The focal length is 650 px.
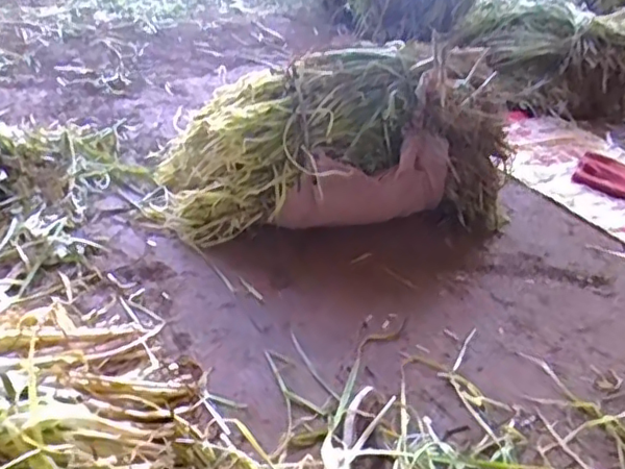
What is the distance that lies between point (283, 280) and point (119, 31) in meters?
1.642

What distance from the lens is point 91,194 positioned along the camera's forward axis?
4.772ft

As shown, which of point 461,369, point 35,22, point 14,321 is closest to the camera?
point 14,321

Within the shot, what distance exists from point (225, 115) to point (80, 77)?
1038 millimetres

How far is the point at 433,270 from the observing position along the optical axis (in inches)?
55.16

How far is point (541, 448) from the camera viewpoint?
98.9 centimetres

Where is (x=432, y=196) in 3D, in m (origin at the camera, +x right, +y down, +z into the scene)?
(0.276, -0.087, 1.482)

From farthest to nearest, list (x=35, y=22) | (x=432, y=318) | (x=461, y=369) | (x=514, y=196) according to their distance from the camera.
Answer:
1. (x=35, y=22)
2. (x=514, y=196)
3. (x=432, y=318)
4. (x=461, y=369)

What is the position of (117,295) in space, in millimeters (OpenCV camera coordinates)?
(-356, 111, 1179)

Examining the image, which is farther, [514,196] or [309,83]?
[514,196]

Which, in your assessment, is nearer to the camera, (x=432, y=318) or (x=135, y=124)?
(x=432, y=318)

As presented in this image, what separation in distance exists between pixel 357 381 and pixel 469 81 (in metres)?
0.806

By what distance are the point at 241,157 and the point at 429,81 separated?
1.519ft

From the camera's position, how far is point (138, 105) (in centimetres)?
200.1

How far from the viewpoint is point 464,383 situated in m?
1.090

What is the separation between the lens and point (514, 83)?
2430mm

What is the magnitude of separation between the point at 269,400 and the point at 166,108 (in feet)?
4.083

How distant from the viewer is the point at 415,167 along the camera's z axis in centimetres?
143.3

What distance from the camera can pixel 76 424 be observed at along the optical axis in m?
0.619

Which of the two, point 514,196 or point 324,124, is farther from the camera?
point 514,196

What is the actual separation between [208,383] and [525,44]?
2.069 metres

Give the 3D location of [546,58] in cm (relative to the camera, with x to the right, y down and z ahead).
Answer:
(89.0, -66.8, 245.8)

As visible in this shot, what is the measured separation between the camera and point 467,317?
1.255m
